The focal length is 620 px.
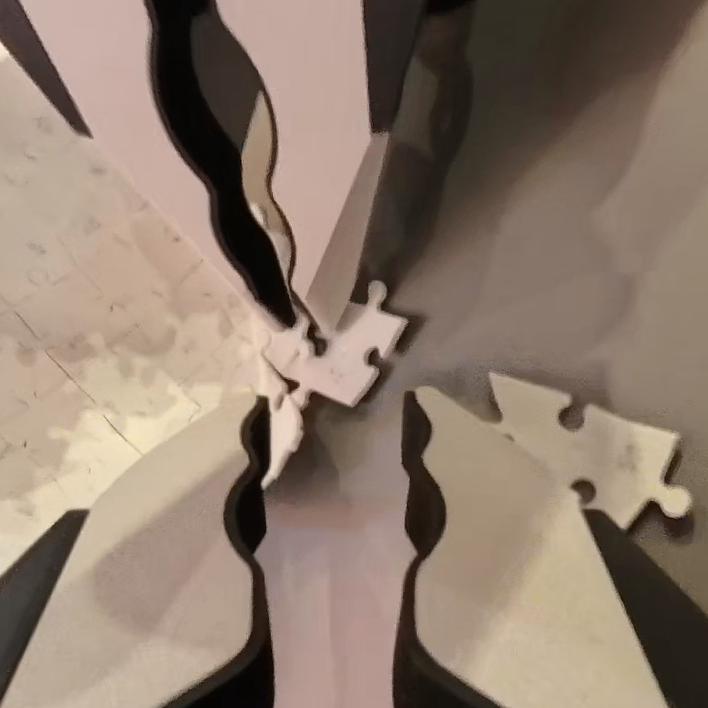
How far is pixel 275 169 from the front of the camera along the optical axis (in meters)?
0.13

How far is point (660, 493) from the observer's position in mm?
121

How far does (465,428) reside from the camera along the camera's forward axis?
0.363ft

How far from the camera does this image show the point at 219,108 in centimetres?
15.3

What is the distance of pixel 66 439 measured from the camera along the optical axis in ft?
0.59

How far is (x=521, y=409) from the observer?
0.14 metres

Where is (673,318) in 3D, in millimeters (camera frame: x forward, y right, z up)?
(128, 64, 6)

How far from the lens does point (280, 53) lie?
4.44 inches

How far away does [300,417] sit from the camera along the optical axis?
0.16 m

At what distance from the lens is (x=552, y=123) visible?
0.485 ft
